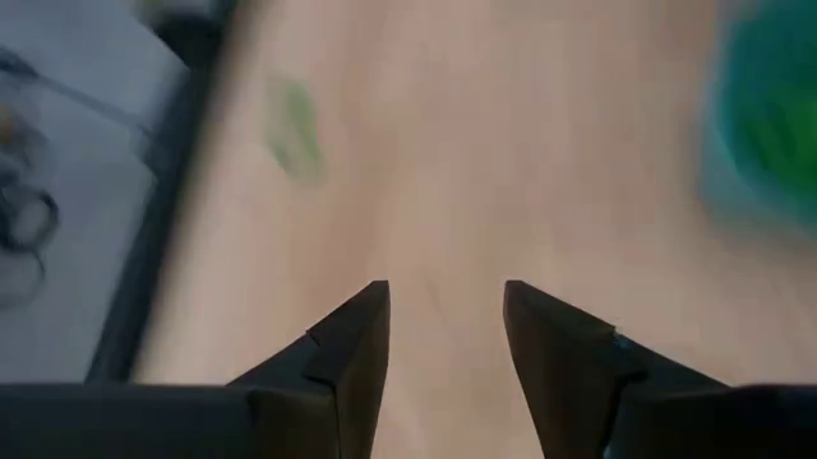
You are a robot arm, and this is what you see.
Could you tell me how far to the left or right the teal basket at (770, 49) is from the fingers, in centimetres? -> right 16.1
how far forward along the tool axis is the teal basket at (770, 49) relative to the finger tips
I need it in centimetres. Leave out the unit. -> 11.9
